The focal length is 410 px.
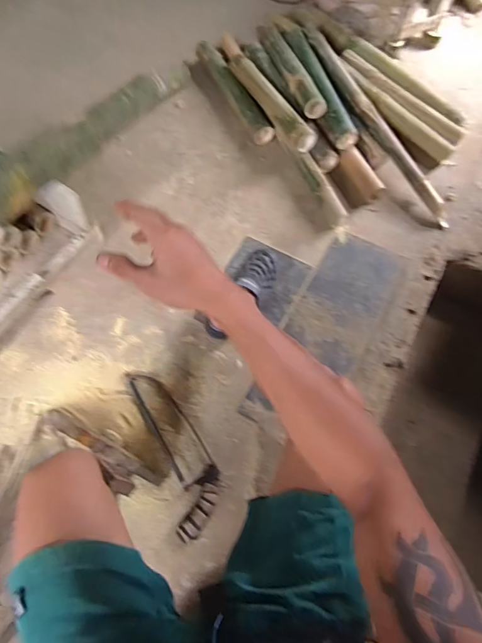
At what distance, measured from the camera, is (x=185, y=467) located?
90.3 cm

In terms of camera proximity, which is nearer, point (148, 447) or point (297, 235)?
point (148, 447)

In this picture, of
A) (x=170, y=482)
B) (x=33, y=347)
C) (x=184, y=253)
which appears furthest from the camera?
(x=33, y=347)

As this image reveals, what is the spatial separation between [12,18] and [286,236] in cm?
132.3

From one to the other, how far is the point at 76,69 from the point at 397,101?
3.537 ft

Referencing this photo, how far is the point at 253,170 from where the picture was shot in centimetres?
127.2

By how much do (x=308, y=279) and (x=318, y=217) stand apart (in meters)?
0.214

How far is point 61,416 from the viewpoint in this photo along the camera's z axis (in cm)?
74.8

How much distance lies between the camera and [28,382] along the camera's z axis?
972 millimetres

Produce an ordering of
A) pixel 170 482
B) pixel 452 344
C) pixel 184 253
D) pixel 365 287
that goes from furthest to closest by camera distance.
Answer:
1. pixel 452 344
2. pixel 365 287
3. pixel 170 482
4. pixel 184 253

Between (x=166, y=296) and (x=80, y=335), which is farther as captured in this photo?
(x=80, y=335)

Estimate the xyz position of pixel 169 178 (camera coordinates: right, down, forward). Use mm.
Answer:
(-220, -439, 1257)

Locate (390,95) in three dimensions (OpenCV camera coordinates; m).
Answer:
(0.499, -0.755, 1.361)

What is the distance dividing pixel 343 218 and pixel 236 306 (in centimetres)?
87.9

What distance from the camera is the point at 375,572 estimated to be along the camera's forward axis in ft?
0.997

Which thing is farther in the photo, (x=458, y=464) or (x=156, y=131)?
(x=156, y=131)

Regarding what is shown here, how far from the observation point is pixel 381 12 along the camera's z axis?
4.828 feet

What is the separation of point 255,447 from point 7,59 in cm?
150.1

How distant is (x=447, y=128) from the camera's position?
1.313 m

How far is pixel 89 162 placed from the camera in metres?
1.195

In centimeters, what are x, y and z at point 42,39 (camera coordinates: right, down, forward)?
(-69.7, -98.8, 143.0)

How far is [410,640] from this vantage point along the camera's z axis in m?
0.252

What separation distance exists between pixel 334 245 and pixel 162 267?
2.789ft
